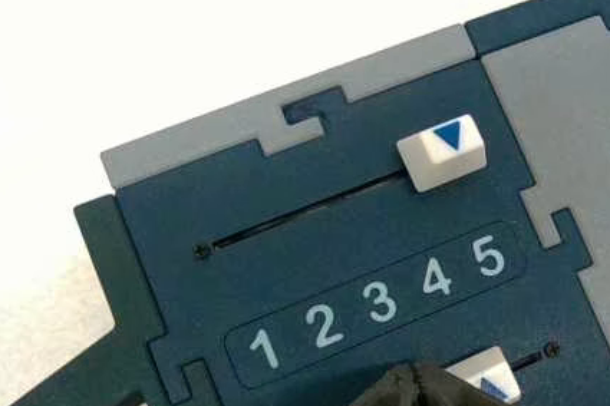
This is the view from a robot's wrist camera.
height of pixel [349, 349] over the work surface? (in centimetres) 8.7
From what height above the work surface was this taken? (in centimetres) 23.8
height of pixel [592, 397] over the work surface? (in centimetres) 8.7
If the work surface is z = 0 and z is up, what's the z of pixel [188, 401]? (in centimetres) 8.7
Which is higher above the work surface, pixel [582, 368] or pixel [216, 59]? pixel [582, 368]
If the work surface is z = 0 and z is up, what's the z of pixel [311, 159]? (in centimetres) 8.7
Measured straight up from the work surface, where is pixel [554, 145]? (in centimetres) 8.6
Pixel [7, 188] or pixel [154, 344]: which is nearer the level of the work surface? pixel [7, 188]
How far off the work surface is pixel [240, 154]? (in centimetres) 8.7
